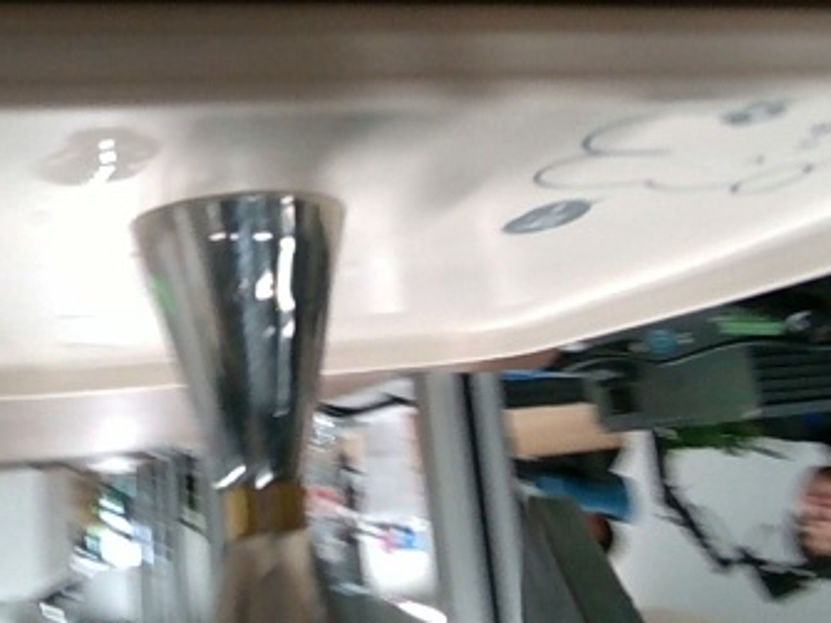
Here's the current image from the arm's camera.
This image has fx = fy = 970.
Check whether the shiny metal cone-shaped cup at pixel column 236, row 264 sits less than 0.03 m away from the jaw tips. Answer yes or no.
no
